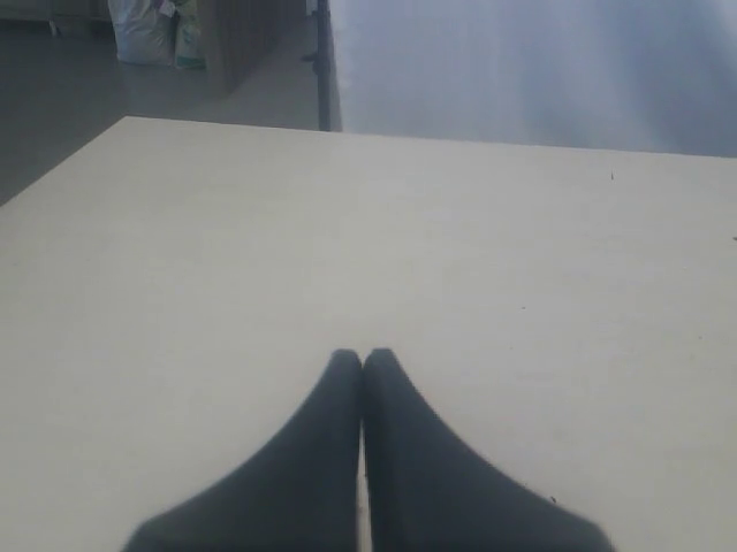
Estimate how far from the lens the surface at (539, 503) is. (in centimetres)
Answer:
It's roughly 6.3 centimeters from the lens.
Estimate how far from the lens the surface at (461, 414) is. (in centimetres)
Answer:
It's roughly 33.3 centimeters from the lens.
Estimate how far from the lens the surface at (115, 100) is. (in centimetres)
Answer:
It's roughly 254.1 centimeters from the lens.
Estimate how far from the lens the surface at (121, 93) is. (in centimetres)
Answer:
It's roughly 262.5 centimeters from the lens.
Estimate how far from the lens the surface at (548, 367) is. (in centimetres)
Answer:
It's roughly 36.9 centimeters from the lens.
